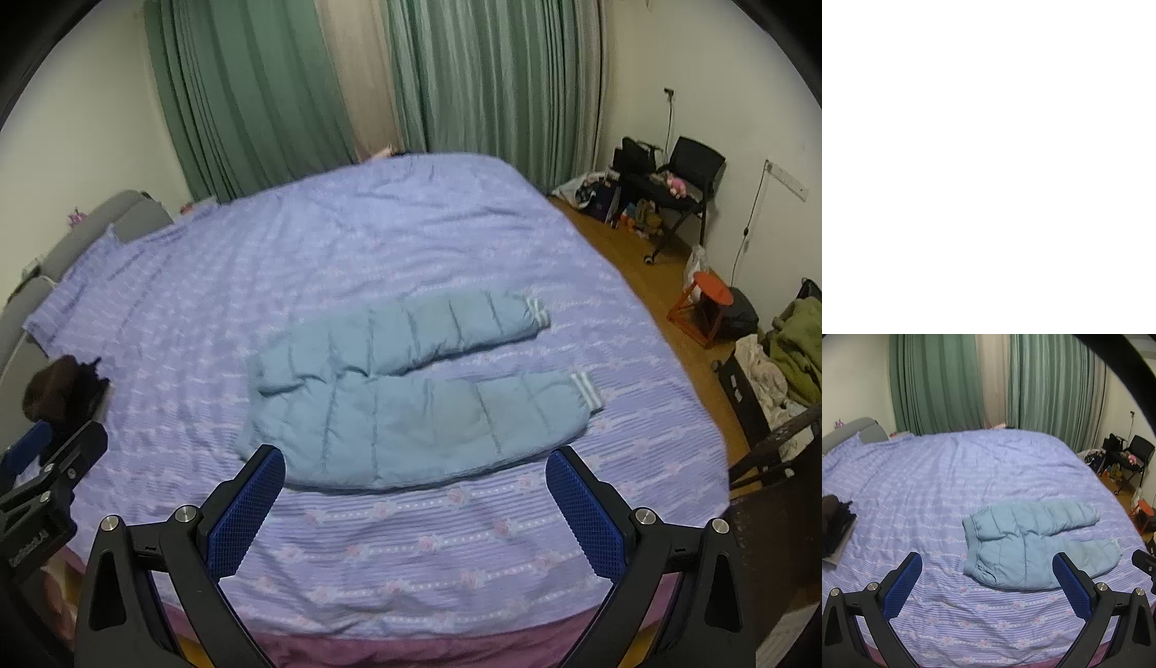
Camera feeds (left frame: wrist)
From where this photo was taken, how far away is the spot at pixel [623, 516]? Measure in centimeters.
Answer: 6.8 centimeters
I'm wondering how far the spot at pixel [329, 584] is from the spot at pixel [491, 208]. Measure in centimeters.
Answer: 92.1 centimeters
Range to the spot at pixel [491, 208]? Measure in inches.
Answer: 32.4 inches
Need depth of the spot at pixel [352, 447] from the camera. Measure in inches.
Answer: 14.5 inches
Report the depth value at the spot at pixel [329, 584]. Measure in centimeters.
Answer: 29.1 centimeters
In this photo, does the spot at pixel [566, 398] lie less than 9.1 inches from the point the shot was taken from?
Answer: no
